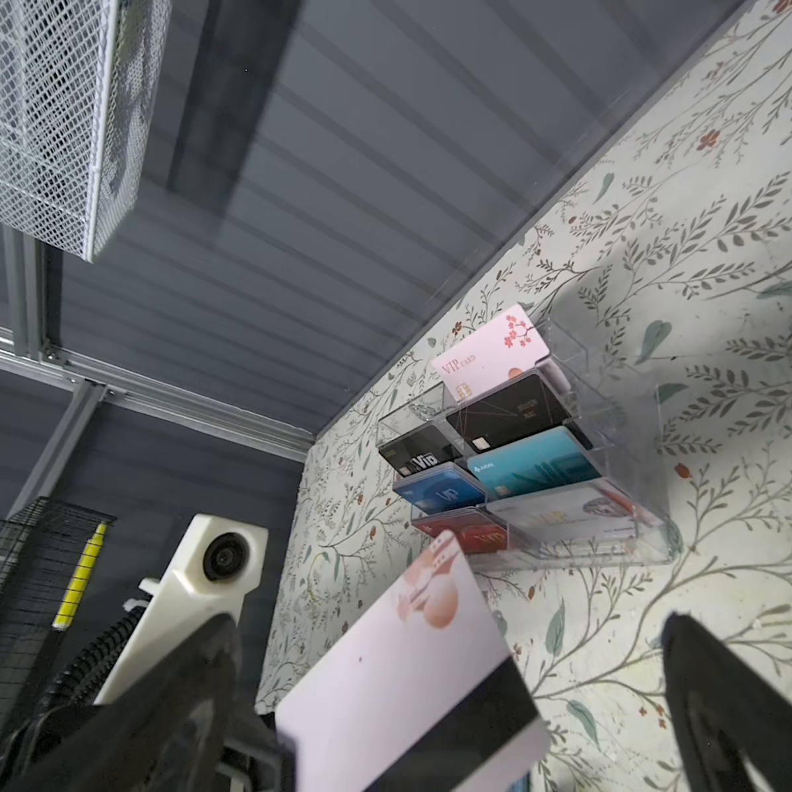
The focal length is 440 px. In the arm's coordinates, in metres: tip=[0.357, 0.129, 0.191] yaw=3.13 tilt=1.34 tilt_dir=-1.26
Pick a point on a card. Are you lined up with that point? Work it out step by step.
Card: pixel (544, 460)
Where the gripper would land if lowered straight down: (509, 651)
Offset right in the image ~ -0.059 m, ignoring height (the point only appears right of the landing spot because of the viewpoint)
Offset up in the image ~ 0.113 m
Image right, in the arm's axes = (cos(yaw), sin(yaw)) = (cos(3.13), sin(3.13)) = (-1.000, 0.012)
Image up, in the arm's axes = (-sin(yaw), cos(yaw)) = (-0.012, -1.000)
Move = offset right * image right + offset up * image up = -0.059 * (-1.000, 0.012) + 0.113 * (-0.012, -1.000) = (0.058, -0.114) m
Goal = tip + move = (0.357, 0.129) + (0.058, -0.114) = (0.415, 0.015) m
Distance to move = sqrt(0.058**2 + (-0.114)**2) = 0.128 m
Lined up (within 0.02 m)? 0.128 >= 0.02, so no
